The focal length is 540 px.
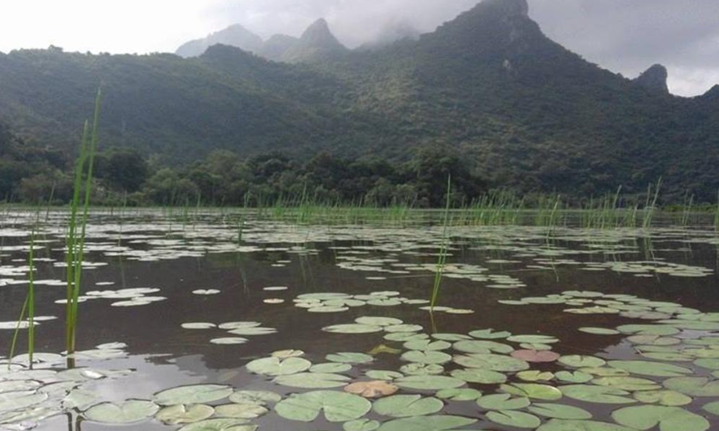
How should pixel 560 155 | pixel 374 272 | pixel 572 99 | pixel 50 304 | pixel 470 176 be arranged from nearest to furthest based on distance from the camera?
pixel 50 304, pixel 374 272, pixel 470 176, pixel 560 155, pixel 572 99

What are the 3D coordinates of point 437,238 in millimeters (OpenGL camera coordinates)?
(1022, -306, -7002)

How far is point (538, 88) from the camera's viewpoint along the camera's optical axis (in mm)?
50829

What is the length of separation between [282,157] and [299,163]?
117cm

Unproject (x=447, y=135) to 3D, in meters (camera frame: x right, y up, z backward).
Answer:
(6.92, 6.25, -42.04)

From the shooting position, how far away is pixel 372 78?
178ft

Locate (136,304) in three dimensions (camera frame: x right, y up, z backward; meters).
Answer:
(-1.03, -0.41, -2.47)

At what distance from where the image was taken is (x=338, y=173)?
30.0m

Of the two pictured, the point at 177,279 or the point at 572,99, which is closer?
the point at 177,279

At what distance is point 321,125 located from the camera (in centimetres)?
4336

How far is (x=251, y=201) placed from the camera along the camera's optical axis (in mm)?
27206

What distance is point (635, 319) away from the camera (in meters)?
2.33

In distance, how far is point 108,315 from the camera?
2264 millimetres

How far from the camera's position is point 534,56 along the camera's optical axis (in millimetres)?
56220

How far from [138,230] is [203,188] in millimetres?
17230

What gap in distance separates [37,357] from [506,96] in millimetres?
51069

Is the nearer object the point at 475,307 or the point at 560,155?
the point at 475,307

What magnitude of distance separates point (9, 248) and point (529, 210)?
23.1 metres

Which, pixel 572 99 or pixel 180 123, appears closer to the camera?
pixel 180 123

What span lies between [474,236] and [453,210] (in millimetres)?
13209

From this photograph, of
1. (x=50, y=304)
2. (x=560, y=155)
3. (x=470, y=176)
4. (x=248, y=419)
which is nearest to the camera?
(x=248, y=419)

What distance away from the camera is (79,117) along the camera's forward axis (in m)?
32.5

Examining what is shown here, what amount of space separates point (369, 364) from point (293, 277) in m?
1.93
